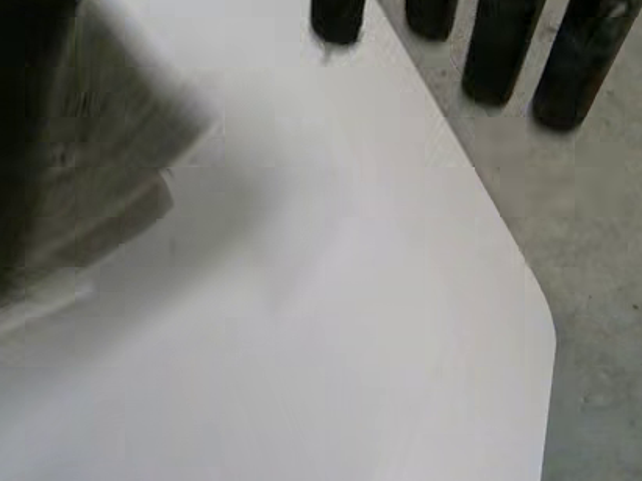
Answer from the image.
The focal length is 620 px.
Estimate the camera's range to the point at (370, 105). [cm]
41.8 cm
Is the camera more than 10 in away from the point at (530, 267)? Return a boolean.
true
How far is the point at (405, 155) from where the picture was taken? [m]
0.429 m
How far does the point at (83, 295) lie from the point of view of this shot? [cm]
18.6 cm
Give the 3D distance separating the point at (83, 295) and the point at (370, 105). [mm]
277 mm
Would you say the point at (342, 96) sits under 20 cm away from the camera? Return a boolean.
false
